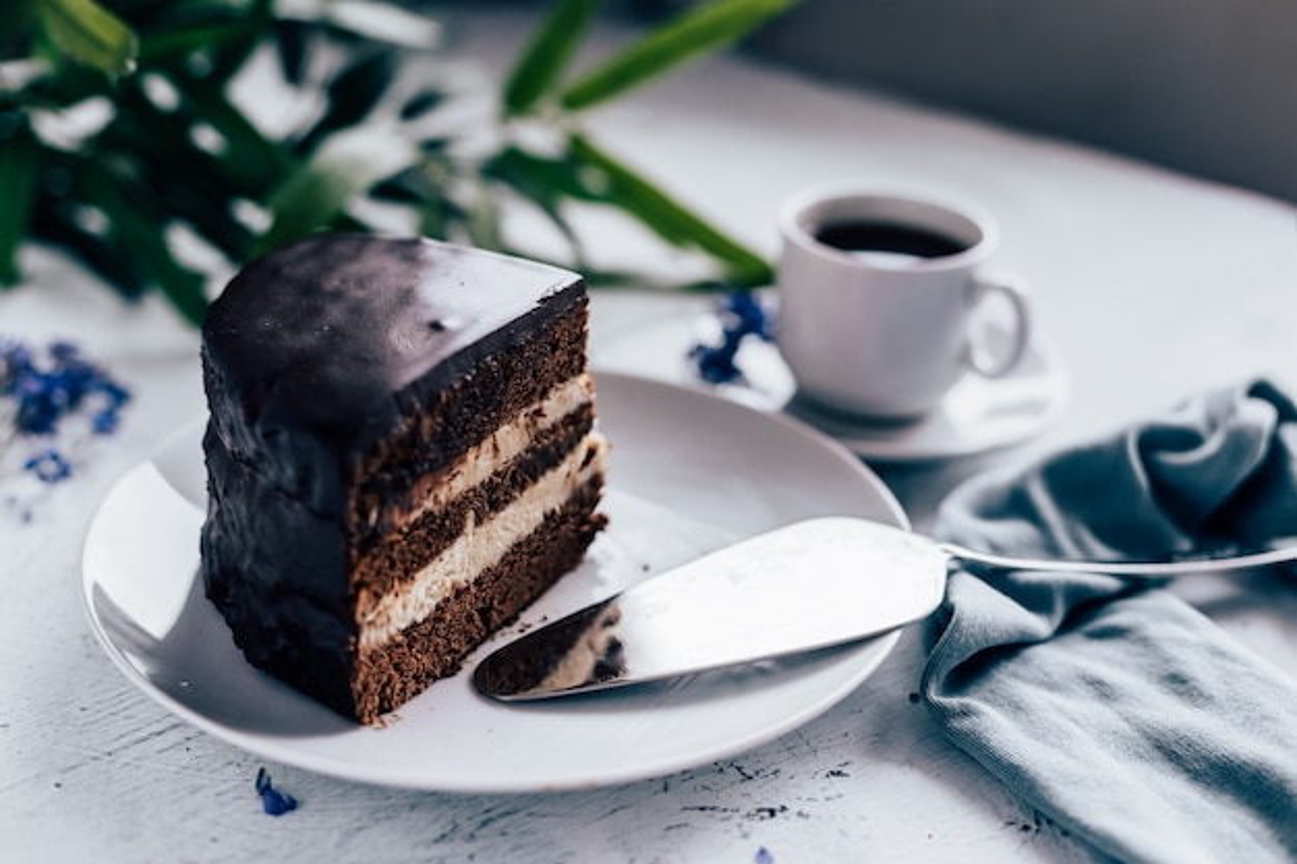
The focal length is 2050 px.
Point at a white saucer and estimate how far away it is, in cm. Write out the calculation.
Position in the image: (869, 440)
Opposite edges: (599, 357), (1051, 423)
Apparent span = √((1051 − 599)² + (423 − 357)²) = 457 px
Actual span ≈ 14.1 cm
Distance from the camera = focal length × actual span / apparent span = 2050 × 14.1 / 457 = 63.2 cm
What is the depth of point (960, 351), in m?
0.621
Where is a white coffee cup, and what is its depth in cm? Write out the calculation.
Position in the image: (891, 299)
Opposite edges: (782, 253), (1024, 353)
Apparent span = √((1024 − 782)² + (353 − 253)²) = 262 px
Actual span ≈ 7.9 cm
Distance from the camera = focal length × actual span / apparent span = 2050 × 7.9 / 262 = 61.8 cm
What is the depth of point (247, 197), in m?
0.680
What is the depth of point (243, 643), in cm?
50.1
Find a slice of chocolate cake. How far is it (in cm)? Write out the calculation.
Position in the image: (392, 458)
Opposite edges: (326, 703), (450, 247)
Apparent span = √((450 − 326)² + (703 − 247)²) = 473 px
Actual span ≈ 11.6 cm
Distance from the camera = focal length × actual span / apparent span = 2050 × 11.6 / 473 = 50.3 cm
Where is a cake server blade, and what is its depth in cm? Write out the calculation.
Position in the image: (730, 612)
Opposite edges: (477, 678), (945, 554)
Apparent span = √((945 − 477)² + (678 − 554)²) = 484 px
Actual span ≈ 12.2 cm
Distance from the camera = focal length × actual span / apparent span = 2050 × 12.2 / 484 = 51.7 cm
